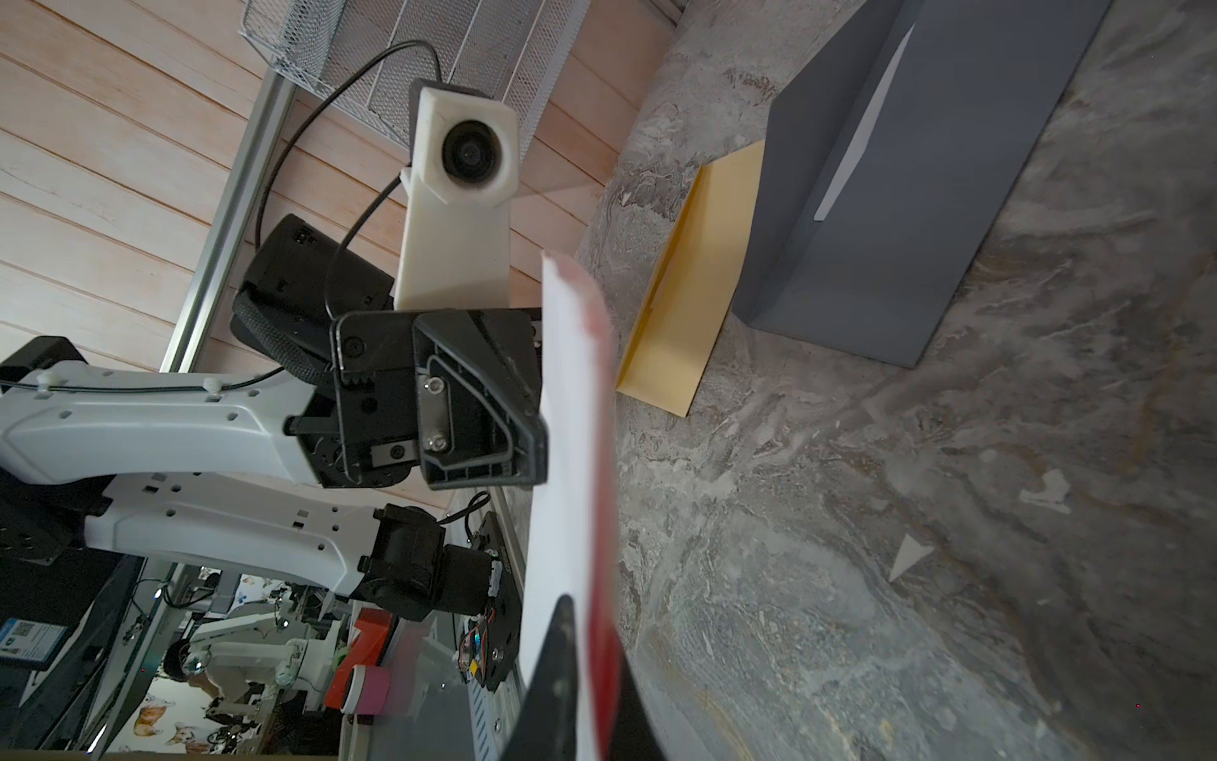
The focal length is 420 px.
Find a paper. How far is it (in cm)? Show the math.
Location: (695, 278)
Endpoints: (649, 403), (742, 149)
Size in pixels = sqrt((742 - 649)**2 + (403 - 149)**2) = 270 px
Actual size ~ 21.9 cm
Depth = focal length * actual size / size in pixels = 420 * 21.9 / 270 = 34.1 cm
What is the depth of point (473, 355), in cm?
14.1
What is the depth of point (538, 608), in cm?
12.7
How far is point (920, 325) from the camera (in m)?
0.193
